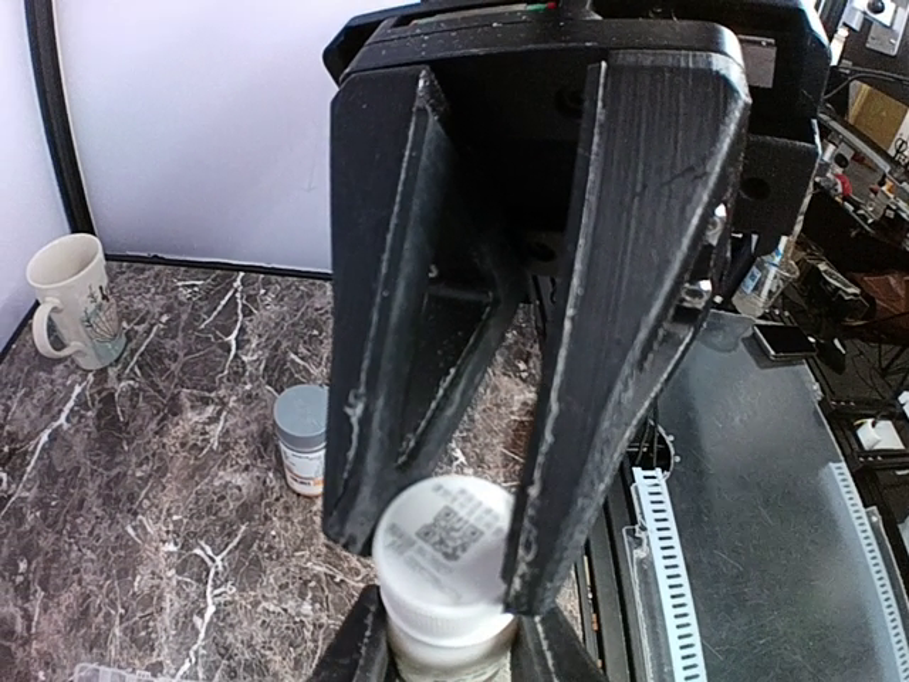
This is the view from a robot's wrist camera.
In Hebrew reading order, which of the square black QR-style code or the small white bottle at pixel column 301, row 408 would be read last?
The small white bottle
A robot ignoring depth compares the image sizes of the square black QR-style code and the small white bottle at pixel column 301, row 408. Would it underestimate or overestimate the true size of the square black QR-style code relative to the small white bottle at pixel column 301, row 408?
Overestimate
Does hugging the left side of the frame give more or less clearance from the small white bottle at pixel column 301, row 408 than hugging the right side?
Less
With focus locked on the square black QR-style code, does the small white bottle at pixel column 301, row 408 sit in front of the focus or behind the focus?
Behind the focus
